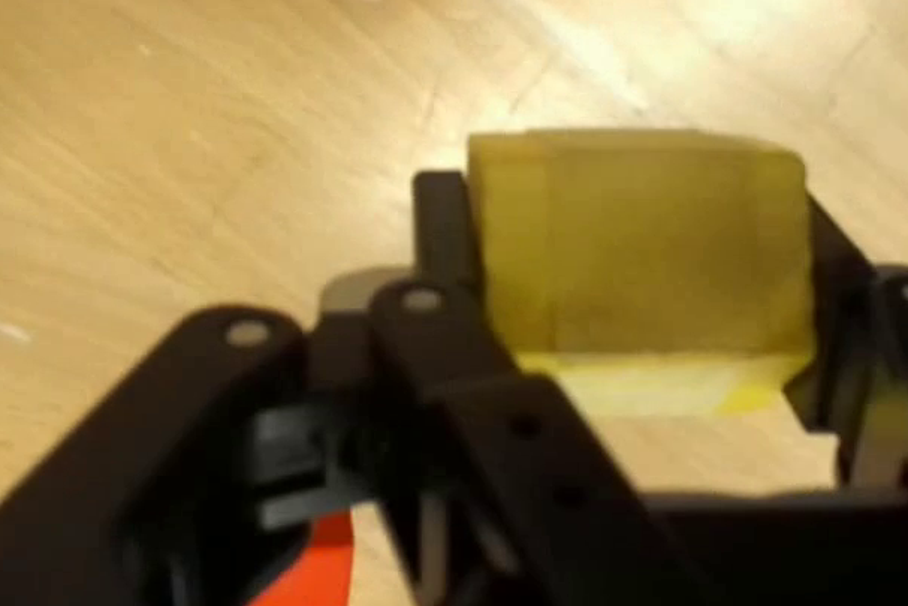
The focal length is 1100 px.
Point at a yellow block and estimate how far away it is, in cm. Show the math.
Location: (639, 237)
Opposite edges: (483, 278), (812, 267)
Span in pixels = √((812 - 483)² + (278 - 267)²) = 329 px
Actual span ≈ 4.2 cm
Depth = focal length × actual span / span in pixels = 1100 × 4.2 / 329 = 14.0 cm
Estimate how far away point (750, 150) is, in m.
0.14
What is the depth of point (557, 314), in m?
0.13
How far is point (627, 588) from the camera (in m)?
0.07
